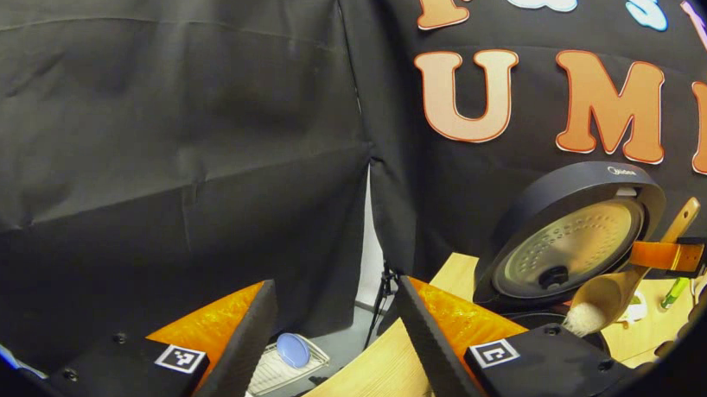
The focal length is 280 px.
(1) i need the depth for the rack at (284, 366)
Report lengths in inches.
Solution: 40.3 inches
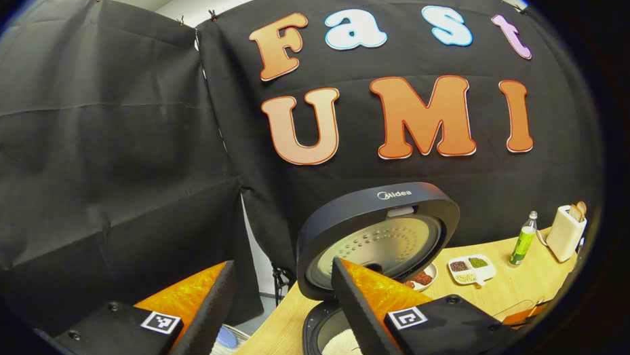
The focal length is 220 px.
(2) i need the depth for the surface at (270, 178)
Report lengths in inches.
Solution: 40.6 inches
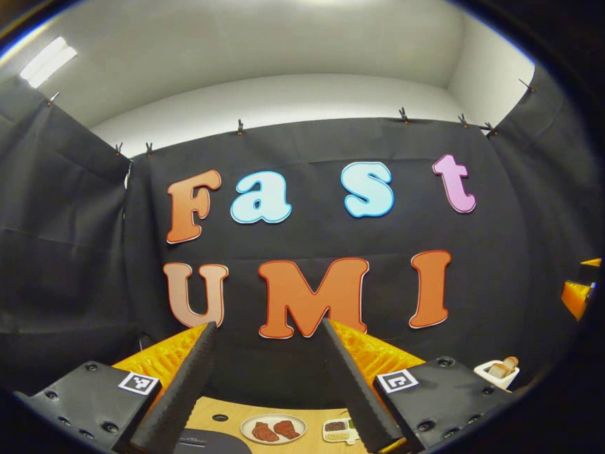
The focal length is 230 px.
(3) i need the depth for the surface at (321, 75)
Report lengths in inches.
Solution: 67.7 inches
